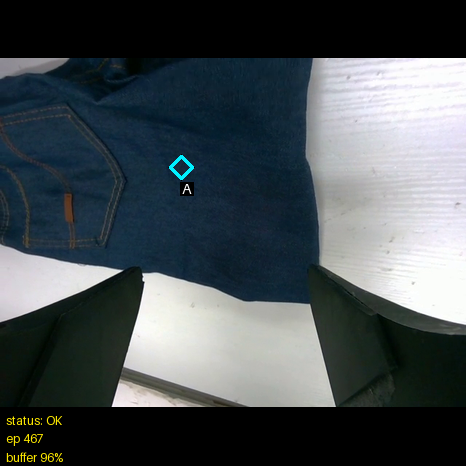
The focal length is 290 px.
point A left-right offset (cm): left: 4
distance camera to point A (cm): 23
